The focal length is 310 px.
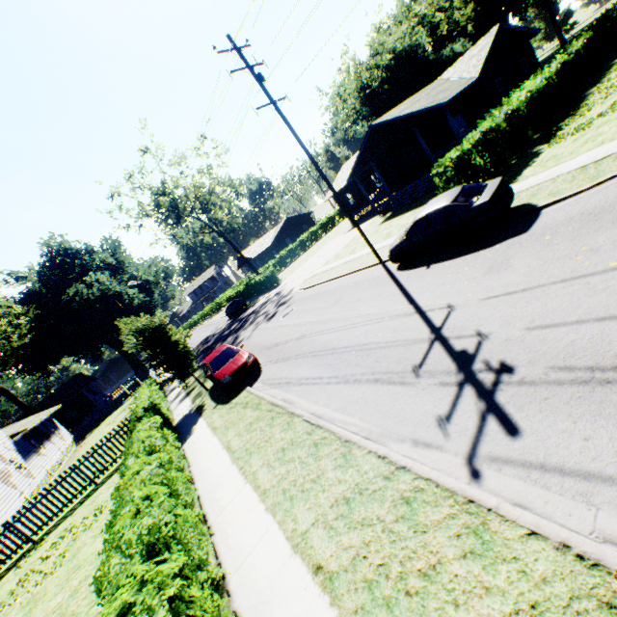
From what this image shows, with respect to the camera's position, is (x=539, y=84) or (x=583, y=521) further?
(x=539, y=84)

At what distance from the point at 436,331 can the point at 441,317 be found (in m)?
0.56

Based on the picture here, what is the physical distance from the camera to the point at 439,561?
349cm

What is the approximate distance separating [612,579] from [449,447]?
2.17m

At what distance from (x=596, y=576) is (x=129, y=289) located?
5933 cm

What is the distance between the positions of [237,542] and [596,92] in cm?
2541

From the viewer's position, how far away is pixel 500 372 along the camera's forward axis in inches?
207

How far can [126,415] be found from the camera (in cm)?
2905

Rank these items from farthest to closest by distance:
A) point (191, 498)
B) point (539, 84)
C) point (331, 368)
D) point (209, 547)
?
point (539, 84) > point (331, 368) > point (191, 498) > point (209, 547)

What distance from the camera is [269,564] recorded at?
194 inches

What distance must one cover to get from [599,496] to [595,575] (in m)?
0.80

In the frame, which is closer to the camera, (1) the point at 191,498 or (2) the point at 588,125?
(1) the point at 191,498

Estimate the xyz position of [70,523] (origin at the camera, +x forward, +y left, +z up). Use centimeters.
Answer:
(1314, 1012, -914)

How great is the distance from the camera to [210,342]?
109ft

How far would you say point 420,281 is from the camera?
10.6m

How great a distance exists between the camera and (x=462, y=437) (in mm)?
4730

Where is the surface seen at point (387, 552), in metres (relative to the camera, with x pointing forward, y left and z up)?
(3.93, -1.00, -3.11)

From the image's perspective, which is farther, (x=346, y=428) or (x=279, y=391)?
(x=279, y=391)

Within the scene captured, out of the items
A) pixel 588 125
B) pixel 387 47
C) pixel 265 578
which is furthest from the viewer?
pixel 387 47

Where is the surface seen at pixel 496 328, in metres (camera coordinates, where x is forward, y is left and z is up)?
(6.22, -3.80, -0.40)

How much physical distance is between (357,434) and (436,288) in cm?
530

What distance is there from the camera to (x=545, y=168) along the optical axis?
1195 centimetres

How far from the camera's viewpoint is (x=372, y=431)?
6.10 metres
